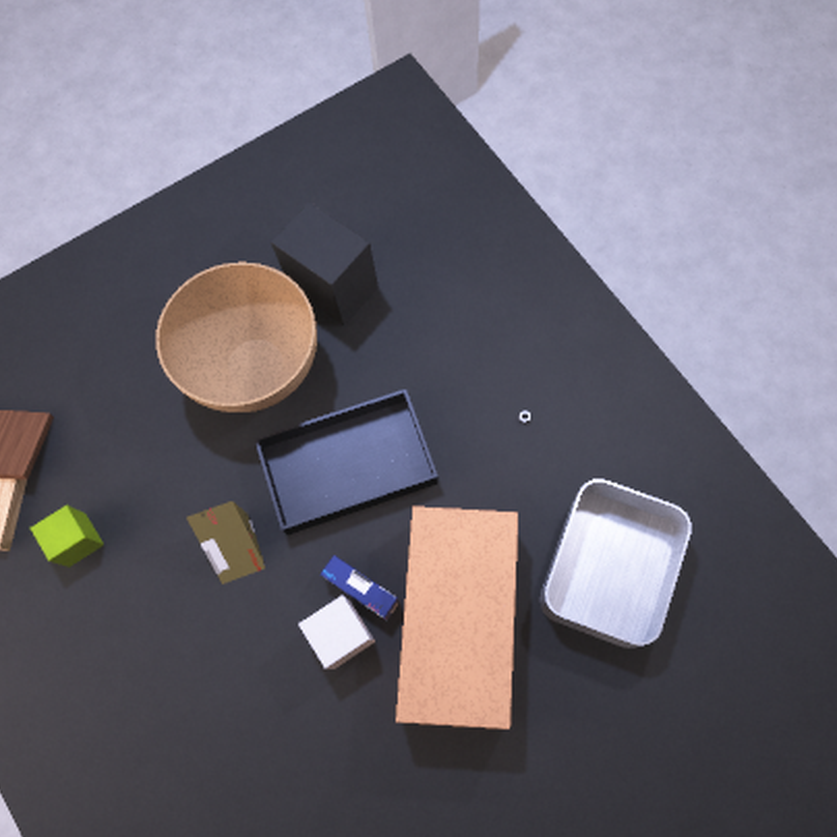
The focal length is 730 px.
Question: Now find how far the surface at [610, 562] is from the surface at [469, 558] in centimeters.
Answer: 17.9 cm

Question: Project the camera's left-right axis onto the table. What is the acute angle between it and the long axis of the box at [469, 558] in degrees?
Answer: 86°

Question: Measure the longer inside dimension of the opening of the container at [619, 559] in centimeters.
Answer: 15.6 cm

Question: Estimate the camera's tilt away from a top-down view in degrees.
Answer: 21°

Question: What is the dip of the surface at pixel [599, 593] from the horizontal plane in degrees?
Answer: 0°

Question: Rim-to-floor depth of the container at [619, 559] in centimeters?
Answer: 5.1 cm

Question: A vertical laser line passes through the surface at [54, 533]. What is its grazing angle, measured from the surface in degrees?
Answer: 90°

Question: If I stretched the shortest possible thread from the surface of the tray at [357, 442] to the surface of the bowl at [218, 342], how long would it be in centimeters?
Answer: 3.0 cm

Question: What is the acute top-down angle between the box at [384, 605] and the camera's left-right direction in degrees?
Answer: 35°

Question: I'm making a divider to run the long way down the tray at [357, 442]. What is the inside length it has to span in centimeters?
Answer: 18.0 cm

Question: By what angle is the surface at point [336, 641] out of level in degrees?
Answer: 1°

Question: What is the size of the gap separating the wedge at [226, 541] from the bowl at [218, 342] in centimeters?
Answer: 10.3 cm

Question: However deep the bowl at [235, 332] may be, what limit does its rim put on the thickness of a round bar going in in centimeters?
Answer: 17.3 cm

